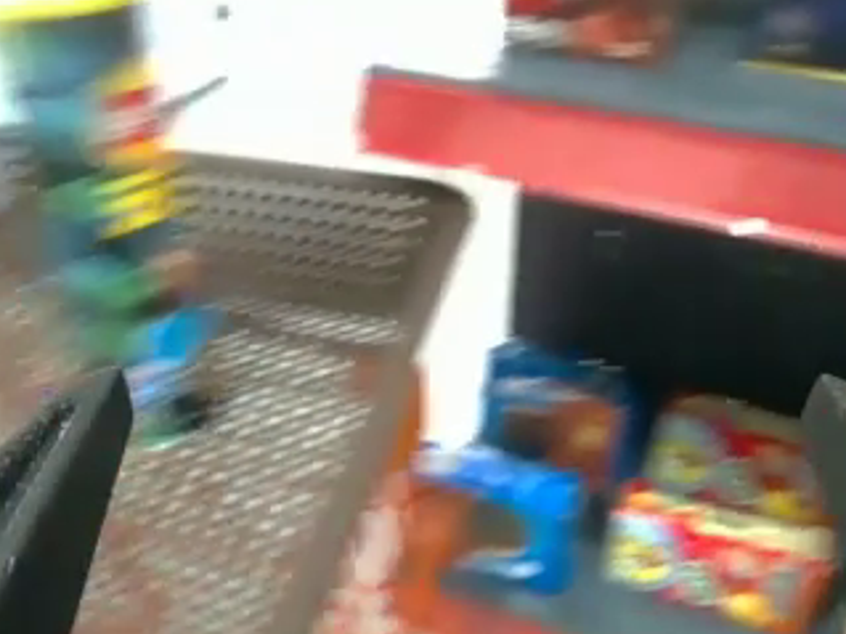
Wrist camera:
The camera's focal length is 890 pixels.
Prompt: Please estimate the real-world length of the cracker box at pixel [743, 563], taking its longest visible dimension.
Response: 0.158 m

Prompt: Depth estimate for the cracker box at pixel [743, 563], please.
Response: 0.644 m

